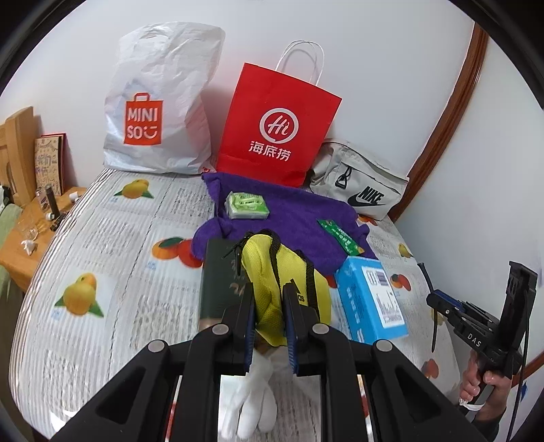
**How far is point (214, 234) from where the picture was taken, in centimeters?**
29.5 centimeters

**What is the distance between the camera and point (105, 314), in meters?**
0.186 meters

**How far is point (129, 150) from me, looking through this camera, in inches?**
12.8 inches

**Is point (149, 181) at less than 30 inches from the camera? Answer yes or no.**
yes

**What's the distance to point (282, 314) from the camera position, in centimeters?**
10.4 centimeters

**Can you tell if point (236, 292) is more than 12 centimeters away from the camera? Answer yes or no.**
yes

